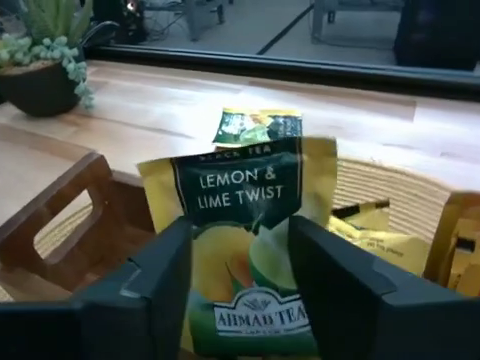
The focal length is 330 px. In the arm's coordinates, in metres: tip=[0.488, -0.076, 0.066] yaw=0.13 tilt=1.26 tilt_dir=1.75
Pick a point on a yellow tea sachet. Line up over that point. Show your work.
Yellow tea sachet: at (241, 240)
Spot straight below the gripper: (247, 233)
Gap right in the picture: about -0.002 m
Gap up in the picture: about -0.008 m
Picture right, in the arm's axes = (cos(yaw), sin(yaw)) = (cos(0.13), sin(0.13)) = (0.992, 0.130)
Picture up, in the arm's axes = (-sin(yaw), cos(yaw)) = (-0.130, 0.992)
Move = gap right * picture right + gap up * picture up = -0.002 * (0.992, 0.130) + (-0.008) * (-0.130, 0.992) = (-0.001, -0.008) m
Target = tip + move = (0.488, -0.076) + (-0.001, -0.008) = (0.487, -0.084) m
Length of the move = sqrt((-0.001)^2 + (-0.008)^2) = 0.008 m
Already lined up (within 0.02 m)? 0.008 < 0.02, so yes
